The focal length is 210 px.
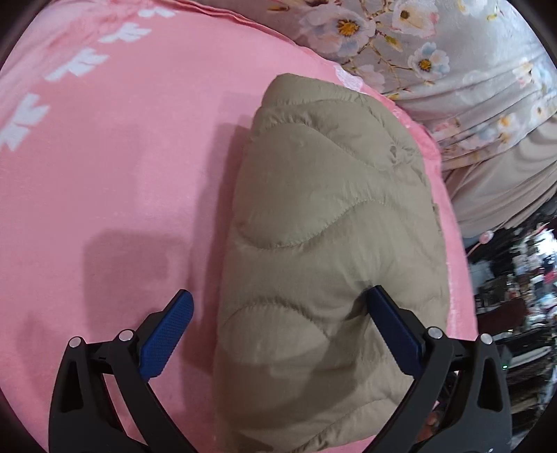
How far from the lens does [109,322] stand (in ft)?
0.36

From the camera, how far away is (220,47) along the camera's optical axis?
0.30 metres

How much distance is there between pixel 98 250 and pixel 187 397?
134 mm

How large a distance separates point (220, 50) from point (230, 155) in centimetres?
28.3

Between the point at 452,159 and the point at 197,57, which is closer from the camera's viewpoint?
the point at 197,57

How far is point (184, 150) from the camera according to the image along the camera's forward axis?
0.20 metres

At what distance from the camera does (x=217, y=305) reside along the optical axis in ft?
0.51

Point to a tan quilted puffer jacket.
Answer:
(331, 223)

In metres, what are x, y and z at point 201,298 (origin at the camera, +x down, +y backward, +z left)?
(0.057, -0.153, 0.060)

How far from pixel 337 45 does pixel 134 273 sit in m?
0.71

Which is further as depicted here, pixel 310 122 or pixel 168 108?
pixel 168 108

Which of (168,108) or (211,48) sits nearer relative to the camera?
(168,108)

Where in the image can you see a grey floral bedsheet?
(434,52)

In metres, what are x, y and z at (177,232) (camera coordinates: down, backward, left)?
(0.006, -0.164, 0.083)

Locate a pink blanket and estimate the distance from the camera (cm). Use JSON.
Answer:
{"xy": [115, 181], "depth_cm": 15.0}

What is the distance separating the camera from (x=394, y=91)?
57.4 cm

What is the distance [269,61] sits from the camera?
0.35 meters

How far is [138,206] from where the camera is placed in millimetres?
154

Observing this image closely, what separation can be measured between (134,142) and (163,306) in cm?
16.5

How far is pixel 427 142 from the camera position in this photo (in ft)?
2.17
